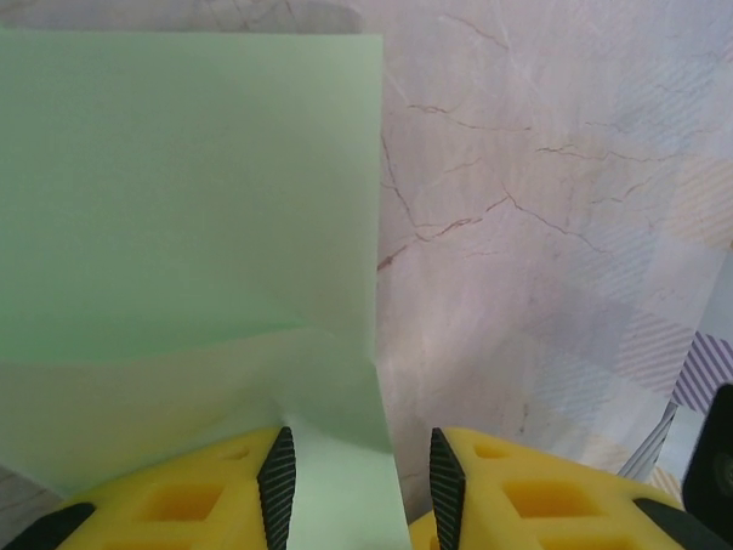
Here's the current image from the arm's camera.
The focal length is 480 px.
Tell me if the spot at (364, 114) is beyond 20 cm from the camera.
No

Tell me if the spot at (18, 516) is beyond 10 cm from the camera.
No

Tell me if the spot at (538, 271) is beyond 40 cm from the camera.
No

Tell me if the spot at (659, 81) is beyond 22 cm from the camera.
No

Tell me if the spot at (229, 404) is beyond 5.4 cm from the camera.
Yes

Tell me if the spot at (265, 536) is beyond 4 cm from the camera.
Yes

